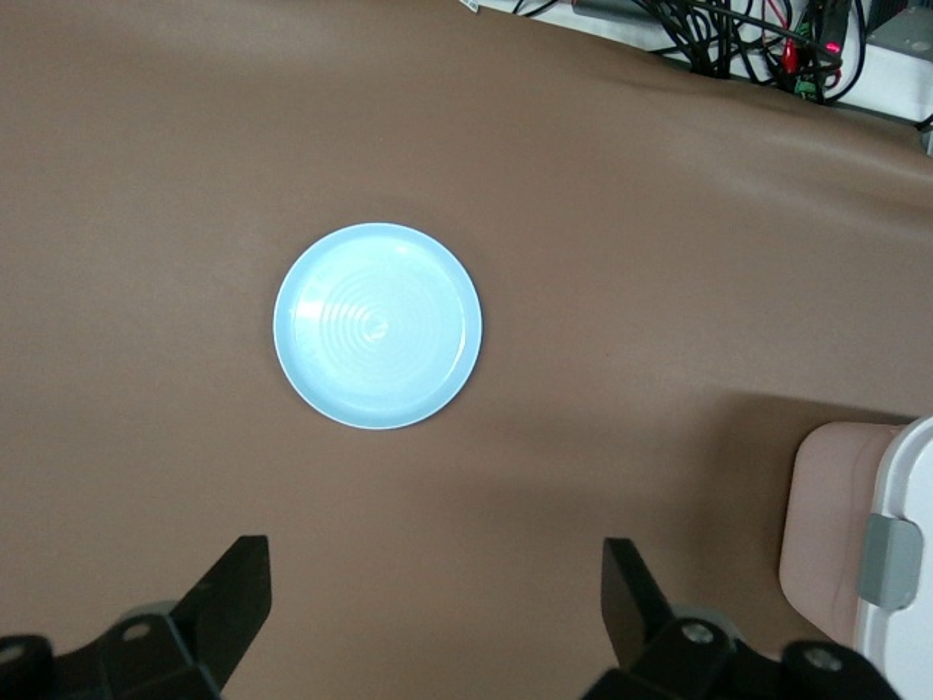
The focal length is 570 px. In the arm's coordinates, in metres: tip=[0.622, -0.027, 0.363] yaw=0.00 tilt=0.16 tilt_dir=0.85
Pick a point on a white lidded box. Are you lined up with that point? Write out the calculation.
White lidded box: pixel (889, 540)
Where the gripper would land: (420, 436)
Offset right in the picture ≈ 0.338 m
Offset up in the picture ≈ -0.070 m
Picture right, in the arm's axes = (cos(yaw), sin(yaw)) = (cos(0.00), sin(0.00)) = (1.000, 0.000)
Picture up, in the arm's axes = (-sin(yaw), cos(yaw)) = (0.000, 1.000)
Move = offset right × picture right + offset up × picture up = 0.338 × (1.000, 0.000) + (-0.070) × (0.000, 1.000) = (0.338, -0.070) m
Goal = tip + move = (0.622, -0.027) + (0.338, -0.070) = (0.960, -0.097) m
Distance to move = √(0.338² + (-0.070)²) = 0.345 m
Lined up (within 0.02 m)? 0.345 ≥ 0.02, so no
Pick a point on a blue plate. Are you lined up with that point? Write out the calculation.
Blue plate: pixel (379, 325)
Where the gripper would land: (420, 436)
Offset right in the picture ≈ -0.035 m
Offset up in the picture ≈ 0.102 m
Picture right, in the arm's axes = (cos(yaw), sin(yaw)) = (cos(0.00), sin(0.00)) = (1.000, 0.000)
Picture up, in the arm's axes = (-sin(yaw), cos(yaw)) = (0.000, 1.000)
Move = offset right × picture right + offset up × picture up = -0.035 × (1.000, 0.000) + 0.102 × (0.000, 1.000) = (-0.035, 0.102) m
Goal = tip + move = (0.622, -0.027) + (-0.035, 0.102) = (0.587, 0.075) m
Distance to move = √((-0.035)² + 0.102²) = 0.108 m
Lined up (within 0.02 m)? 0.108 ≥ 0.02, so no
